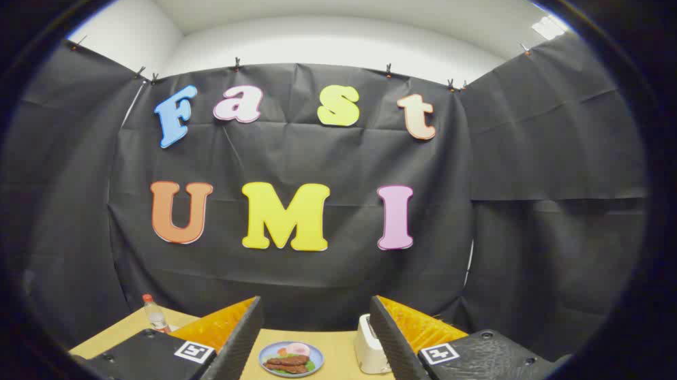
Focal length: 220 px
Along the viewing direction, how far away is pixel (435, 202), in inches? 35.3 in
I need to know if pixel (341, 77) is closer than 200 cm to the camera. Yes
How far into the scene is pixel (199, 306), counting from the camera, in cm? 69.4 cm
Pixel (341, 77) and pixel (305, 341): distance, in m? 1.308 m
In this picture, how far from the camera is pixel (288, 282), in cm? 78.0 cm
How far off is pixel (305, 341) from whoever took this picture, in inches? 23.4 in
